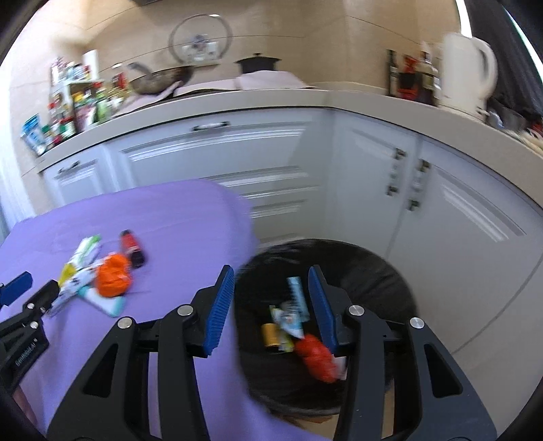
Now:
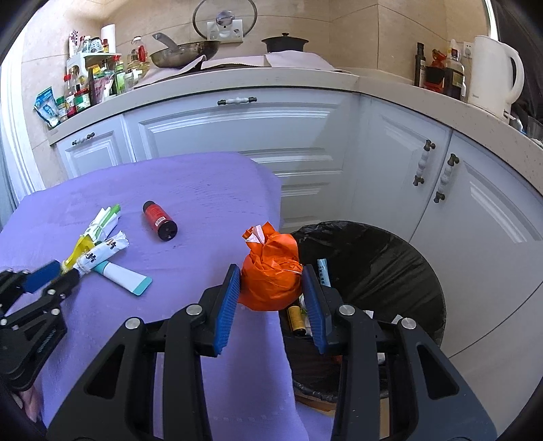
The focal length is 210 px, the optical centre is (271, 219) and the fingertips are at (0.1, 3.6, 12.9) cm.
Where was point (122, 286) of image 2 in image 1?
[102, 308]
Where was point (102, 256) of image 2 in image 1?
[84, 280]
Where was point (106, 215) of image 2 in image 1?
[88, 244]
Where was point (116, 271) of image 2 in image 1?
[96, 295]
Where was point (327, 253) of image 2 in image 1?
[296, 271]
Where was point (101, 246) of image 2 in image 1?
[84, 271]
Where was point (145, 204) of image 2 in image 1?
[122, 233]
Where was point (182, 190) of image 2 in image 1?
[155, 219]
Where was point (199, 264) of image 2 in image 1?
[174, 283]
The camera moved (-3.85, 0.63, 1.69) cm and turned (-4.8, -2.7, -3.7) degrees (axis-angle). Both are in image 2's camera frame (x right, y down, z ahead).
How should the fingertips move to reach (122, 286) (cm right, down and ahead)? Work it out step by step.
In image 1: (102, 308)
Lens distortion: too large to triangulate
Depth ≈ 14.8 cm
Right of the camera ≈ -13.5 cm
Down from the camera ≈ 6.1 cm
From the fingertips = (right, down, depth) - fingertips = (-13.5, 6.1, 14.8) - (0.1, 3.6, 12.9) = (-13.6, 2.5, 1.9) cm
Between the fingers? no
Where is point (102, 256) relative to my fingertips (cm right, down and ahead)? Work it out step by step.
In image 1: (84, 280)
Lens distortion: too large to triangulate
Depth ≈ 15.8 cm
Right of the camera ≈ -17.1 cm
Down from the camera ≈ 3.7 cm
From the fingertips = (right, down, depth) - fingertips = (-17.1, 3.7, 15.8) - (0.1, 3.6, 12.9) = (-17.2, 0.1, 2.9) cm
Between the fingers? no
